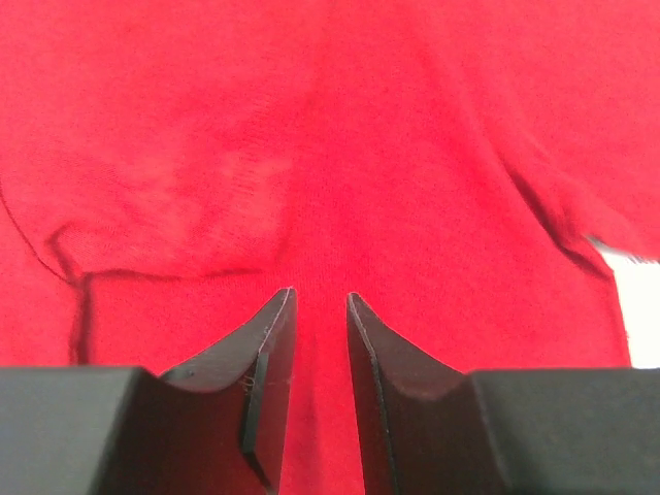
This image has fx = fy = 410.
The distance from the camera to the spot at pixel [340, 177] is 20 centimetres.
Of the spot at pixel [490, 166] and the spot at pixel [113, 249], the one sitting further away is the spot at pixel [490, 166].
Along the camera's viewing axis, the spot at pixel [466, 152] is 21 centimetres out.
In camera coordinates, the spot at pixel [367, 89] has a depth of 20 centimetres.
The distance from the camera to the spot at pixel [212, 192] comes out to 18 centimetres.
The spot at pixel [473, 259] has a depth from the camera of 20 centimetres.
